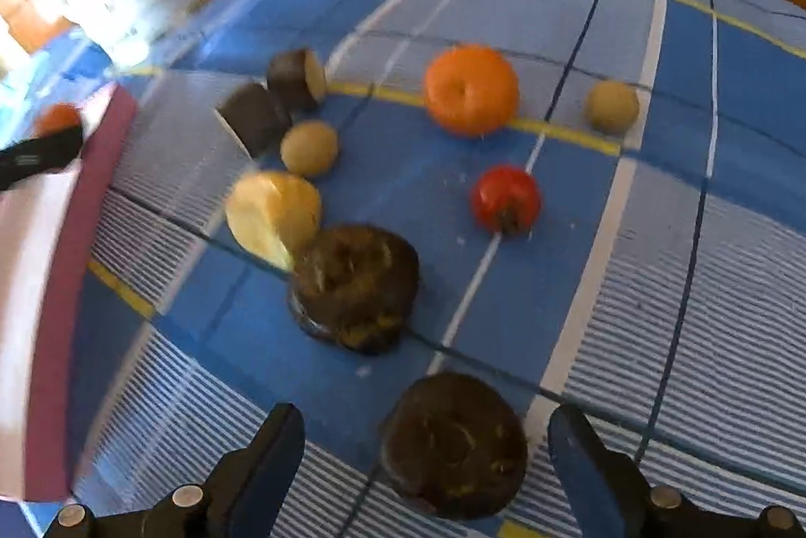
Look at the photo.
Question: Edge to edge, how wide is the red tomato?
Answer: That'd be about 26 mm.

Question: Depth check: which is nearer the camera, the tray or the dark brown round fruit?
Answer: The nearer one is the dark brown round fruit.

Question: Find the depth of the red tomato.
Answer: Around 150 mm.

